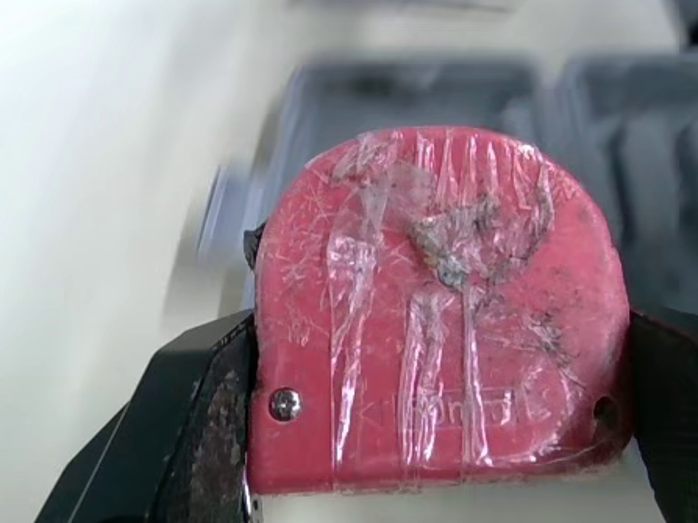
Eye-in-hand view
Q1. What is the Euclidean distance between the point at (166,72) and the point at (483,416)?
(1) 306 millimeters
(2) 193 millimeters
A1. 1

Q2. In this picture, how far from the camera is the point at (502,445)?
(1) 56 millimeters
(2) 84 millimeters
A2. 2

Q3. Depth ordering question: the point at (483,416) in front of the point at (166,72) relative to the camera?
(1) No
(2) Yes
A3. 2

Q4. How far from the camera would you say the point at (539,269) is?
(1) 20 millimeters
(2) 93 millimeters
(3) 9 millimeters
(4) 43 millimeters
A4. 2

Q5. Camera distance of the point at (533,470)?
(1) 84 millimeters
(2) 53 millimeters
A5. 1

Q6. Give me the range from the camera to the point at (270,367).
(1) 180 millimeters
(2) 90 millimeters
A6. 2

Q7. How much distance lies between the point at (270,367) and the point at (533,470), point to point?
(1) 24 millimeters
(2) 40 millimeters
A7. 2

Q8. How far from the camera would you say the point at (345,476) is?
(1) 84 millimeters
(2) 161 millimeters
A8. 1

